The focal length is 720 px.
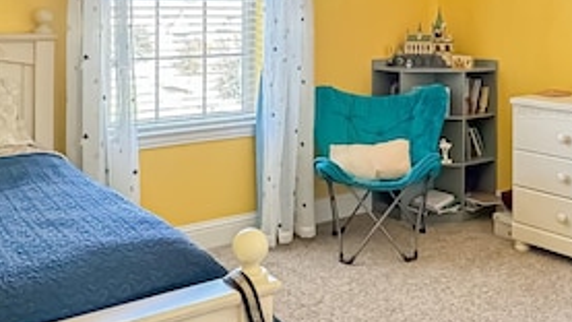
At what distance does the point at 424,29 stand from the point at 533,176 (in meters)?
1.44

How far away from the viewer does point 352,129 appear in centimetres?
396

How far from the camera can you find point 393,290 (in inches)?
127

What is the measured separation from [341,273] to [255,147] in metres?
0.96

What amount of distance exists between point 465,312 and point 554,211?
84cm

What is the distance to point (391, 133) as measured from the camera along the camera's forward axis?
152 inches

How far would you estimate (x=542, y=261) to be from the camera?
11.4ft

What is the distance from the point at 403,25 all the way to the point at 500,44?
25.2 inches

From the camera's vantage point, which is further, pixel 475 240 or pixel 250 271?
pixel 475 240

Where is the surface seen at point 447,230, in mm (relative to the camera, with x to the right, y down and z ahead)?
(914, 395, 4050)

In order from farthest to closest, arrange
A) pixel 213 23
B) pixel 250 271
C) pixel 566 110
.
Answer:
pixel 213 23 → pixel 566 110 → pixel 250 271

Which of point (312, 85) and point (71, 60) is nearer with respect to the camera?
point (71, 60)

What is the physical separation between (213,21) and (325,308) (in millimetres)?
1687

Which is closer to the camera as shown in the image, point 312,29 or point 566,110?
point 566,110

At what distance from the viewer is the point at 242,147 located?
406 cm

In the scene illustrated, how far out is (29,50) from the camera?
3356 millimetres

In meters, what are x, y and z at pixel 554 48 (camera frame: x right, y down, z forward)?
(1.52, -0.63, 3.86)

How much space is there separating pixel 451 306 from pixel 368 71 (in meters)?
1.80

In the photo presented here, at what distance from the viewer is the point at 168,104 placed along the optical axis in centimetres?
387

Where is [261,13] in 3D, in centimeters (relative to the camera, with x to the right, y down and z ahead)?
(-13, -81, 397)

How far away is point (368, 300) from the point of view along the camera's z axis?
3132 millimetres

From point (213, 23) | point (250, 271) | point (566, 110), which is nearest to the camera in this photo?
point (250, 271)

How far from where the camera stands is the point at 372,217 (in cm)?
431
